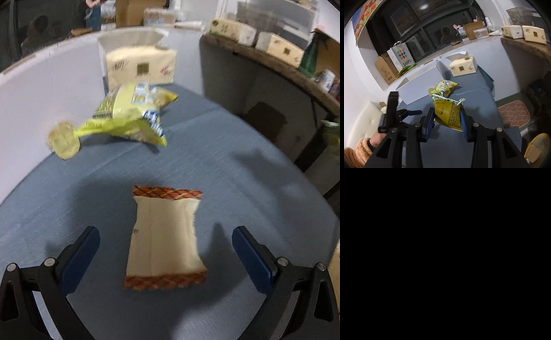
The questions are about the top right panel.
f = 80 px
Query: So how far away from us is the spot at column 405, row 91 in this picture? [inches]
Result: 16 in
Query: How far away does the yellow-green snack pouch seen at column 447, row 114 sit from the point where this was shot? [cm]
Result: 11 cm
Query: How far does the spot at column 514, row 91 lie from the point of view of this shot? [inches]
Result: 24 in
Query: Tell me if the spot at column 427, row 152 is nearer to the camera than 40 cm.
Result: yes
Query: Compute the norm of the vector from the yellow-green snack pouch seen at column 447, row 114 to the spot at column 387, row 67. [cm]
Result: 104 cm
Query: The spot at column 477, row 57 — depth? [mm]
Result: 492 mm
